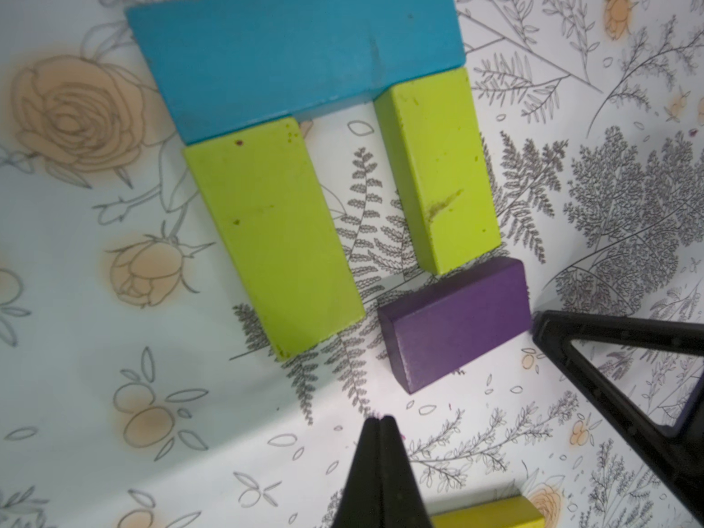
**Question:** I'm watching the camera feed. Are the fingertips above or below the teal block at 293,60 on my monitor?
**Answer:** Below

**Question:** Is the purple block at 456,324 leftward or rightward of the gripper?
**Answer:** Right

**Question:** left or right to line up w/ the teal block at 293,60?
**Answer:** Left

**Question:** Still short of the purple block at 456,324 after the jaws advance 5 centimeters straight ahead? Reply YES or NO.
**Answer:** NO

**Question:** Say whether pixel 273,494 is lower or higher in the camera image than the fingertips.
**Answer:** Lower

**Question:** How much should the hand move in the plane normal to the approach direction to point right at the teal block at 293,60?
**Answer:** Left: 2 centimeters and up: 10 centimeters

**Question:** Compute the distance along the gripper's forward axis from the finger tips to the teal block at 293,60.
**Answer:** Roughly 3 centimeters

